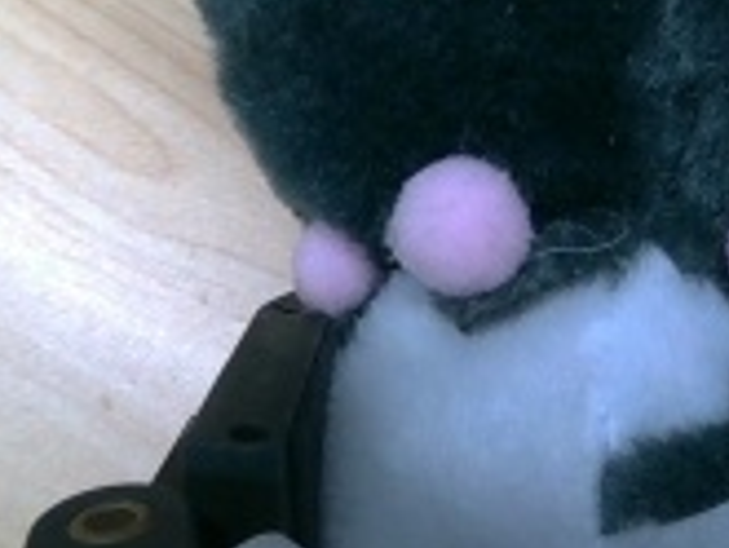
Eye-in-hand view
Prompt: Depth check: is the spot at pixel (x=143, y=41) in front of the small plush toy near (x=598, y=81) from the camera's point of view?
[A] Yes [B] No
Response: B

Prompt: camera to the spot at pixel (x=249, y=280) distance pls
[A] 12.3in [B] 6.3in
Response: B

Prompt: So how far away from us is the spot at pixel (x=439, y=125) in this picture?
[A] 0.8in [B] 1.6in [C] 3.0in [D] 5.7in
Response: C

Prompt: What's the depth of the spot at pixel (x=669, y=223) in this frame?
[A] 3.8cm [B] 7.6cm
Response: B

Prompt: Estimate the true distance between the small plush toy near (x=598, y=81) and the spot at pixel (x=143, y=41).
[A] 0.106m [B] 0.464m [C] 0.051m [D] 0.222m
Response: A

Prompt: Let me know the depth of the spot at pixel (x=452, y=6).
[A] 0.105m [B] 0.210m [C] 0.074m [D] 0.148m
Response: C

